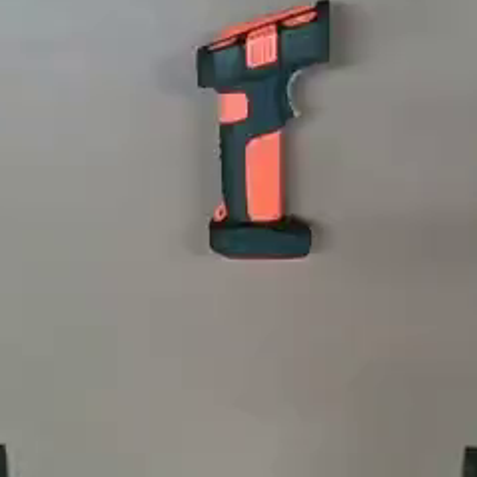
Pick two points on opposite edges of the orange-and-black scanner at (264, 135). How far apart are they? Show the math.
Actual span ≈ 18.4 cm
Edges: (264, 18), (264, 258)
Apparent span = 258 - 18 = 240 px
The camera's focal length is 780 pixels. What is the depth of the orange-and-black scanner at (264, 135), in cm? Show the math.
Depth = focal length * actual span / apparent span = 780 * 18.4 / 240 = 59.8 cm
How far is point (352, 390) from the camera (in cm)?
64.5
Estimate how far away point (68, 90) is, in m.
0.607
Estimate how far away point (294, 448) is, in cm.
65.7
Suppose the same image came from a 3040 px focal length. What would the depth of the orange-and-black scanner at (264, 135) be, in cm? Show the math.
Depth = focal length * actual span / apparent span = 3040 * 18.4 / 240 = 233.1 cm
